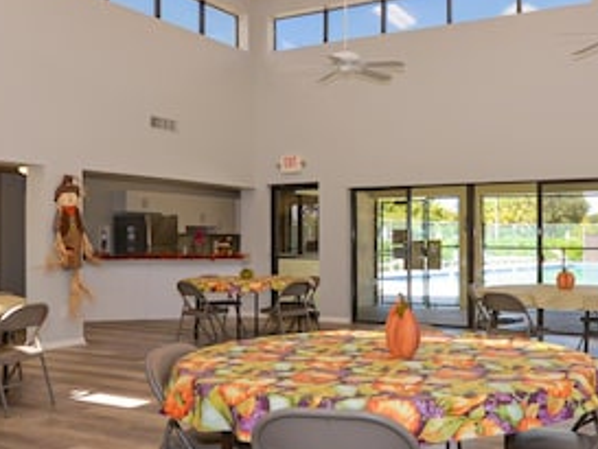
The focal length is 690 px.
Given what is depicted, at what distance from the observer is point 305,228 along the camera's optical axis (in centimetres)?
1136

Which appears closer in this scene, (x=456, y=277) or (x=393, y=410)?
(x=393, y=410)

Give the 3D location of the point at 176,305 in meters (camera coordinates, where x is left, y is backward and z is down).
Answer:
(1.86, -11.12, 1.28)

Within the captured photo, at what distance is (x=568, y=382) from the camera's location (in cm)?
211

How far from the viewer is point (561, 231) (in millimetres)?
8945

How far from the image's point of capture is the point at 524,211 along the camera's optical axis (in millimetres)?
9231

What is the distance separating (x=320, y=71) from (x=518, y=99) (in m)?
3.12

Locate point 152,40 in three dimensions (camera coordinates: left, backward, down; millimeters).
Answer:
(1975, -9968, -2554)

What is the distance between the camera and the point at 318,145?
10.9m

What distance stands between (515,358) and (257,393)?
3.42 ft

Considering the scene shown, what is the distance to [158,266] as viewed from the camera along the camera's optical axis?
35.9 ft

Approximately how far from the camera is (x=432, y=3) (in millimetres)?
9910

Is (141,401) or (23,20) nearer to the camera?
(141,401)

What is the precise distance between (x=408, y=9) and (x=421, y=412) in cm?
912

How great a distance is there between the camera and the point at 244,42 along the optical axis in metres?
11.7

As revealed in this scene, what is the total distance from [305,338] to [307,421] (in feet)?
4.60

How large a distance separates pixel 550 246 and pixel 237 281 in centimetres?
423

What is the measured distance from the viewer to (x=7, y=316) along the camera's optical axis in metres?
5.20

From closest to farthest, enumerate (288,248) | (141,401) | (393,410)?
(393,410) < (141,401) < (288,248)

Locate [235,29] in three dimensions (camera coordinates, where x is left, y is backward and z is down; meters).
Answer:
(0.98, -11.61, -3.20)

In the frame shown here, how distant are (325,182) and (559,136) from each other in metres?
3.71

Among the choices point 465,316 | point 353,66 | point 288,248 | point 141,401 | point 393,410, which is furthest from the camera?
point 288,248

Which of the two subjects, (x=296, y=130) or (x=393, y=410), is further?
(x=296, y=130)
